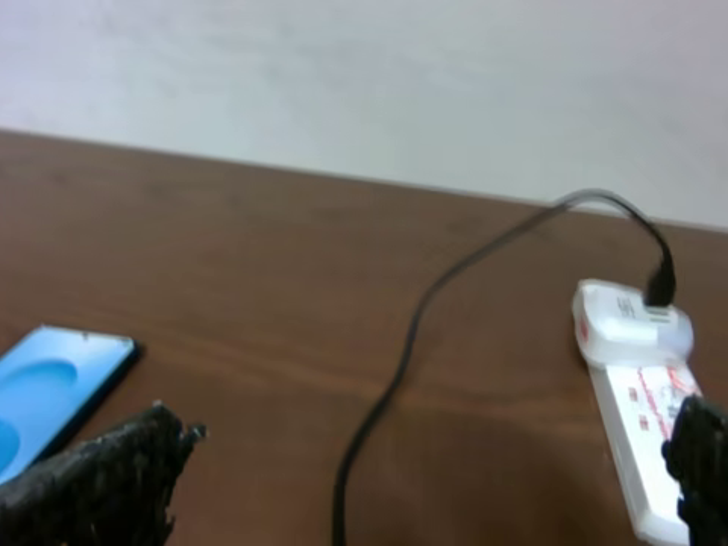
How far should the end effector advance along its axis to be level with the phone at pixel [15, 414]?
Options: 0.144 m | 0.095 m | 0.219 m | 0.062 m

0.144 m

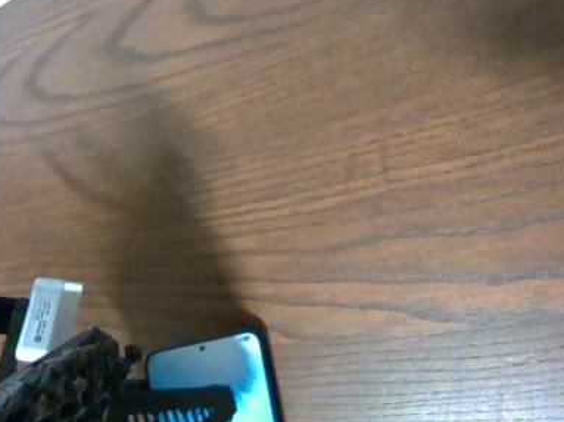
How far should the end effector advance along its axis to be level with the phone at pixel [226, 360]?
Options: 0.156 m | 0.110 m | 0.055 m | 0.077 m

0.156 m

